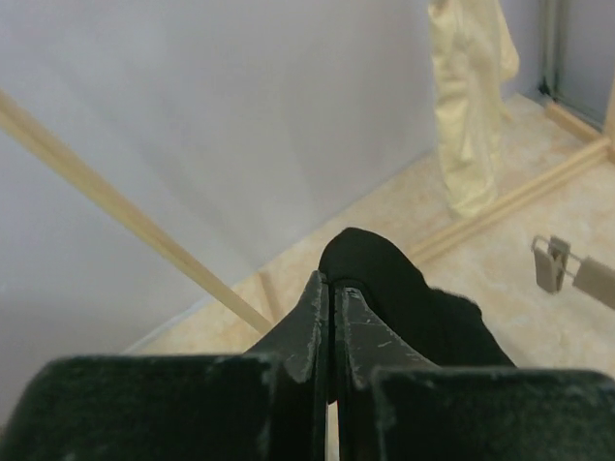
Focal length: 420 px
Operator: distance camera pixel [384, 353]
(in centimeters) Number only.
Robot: 8.0
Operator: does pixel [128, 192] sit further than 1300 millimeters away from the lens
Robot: no
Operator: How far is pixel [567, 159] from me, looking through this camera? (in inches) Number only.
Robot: 24.0
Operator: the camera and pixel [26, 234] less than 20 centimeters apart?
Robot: no
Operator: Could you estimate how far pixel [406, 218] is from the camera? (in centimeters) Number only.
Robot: 71.8
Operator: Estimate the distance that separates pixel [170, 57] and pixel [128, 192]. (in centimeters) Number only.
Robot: 19.8
